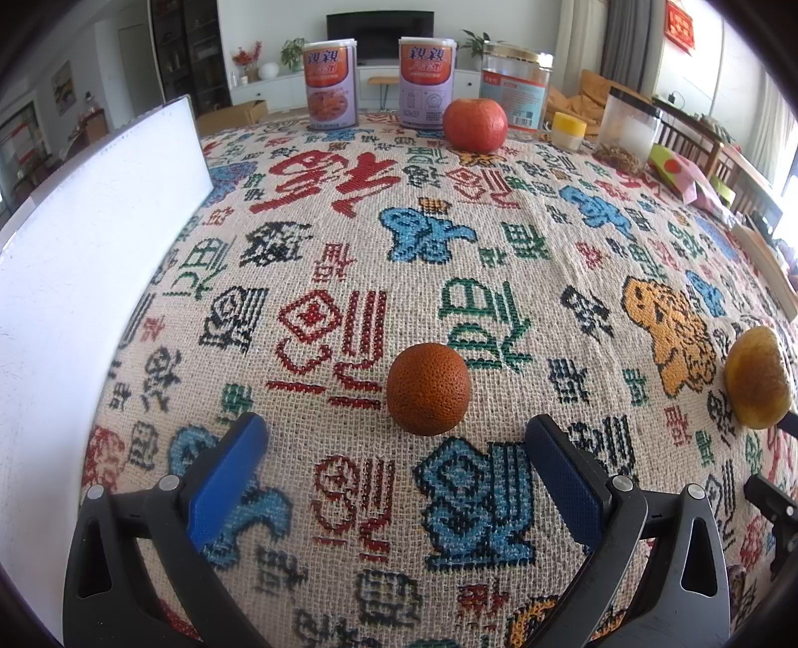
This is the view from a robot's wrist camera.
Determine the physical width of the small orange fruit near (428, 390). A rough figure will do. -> 1 inch.
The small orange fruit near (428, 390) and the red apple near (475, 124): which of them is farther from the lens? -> The red apple.
